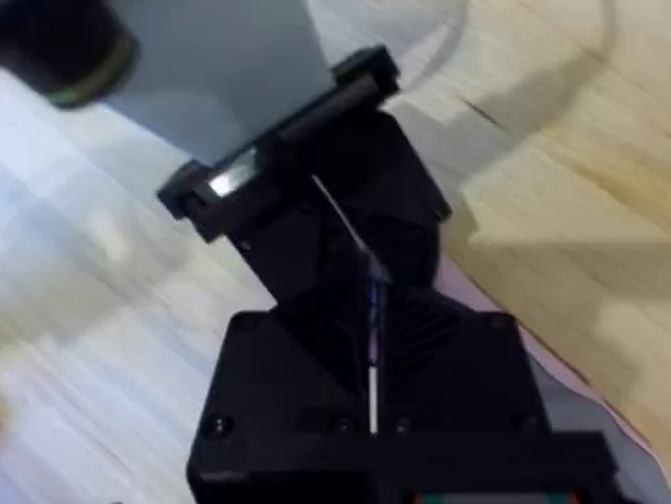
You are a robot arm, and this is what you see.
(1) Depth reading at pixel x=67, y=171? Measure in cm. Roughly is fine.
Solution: 39
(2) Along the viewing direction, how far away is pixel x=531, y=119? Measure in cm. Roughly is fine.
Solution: 30
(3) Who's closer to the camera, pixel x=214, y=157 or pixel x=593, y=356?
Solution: pixel x=214, y=157
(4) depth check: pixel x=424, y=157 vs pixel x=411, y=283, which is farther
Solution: pixel x=424, y=157
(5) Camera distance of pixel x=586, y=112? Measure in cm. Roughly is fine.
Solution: 30
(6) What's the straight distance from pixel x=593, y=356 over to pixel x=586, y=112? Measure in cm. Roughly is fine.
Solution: 15
